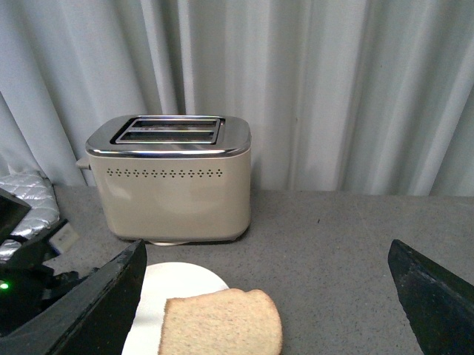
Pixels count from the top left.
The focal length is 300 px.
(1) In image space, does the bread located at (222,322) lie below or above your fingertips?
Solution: below
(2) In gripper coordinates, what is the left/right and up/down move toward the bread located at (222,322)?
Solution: left by 2.6 cm, then down by 25.7 cm
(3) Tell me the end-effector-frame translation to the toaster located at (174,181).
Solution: left by 10.2 cm, then down by 15.0 cm, then forward by 30.3 cm
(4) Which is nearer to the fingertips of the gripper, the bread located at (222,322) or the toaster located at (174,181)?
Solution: the bread
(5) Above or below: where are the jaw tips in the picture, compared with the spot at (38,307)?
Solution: above
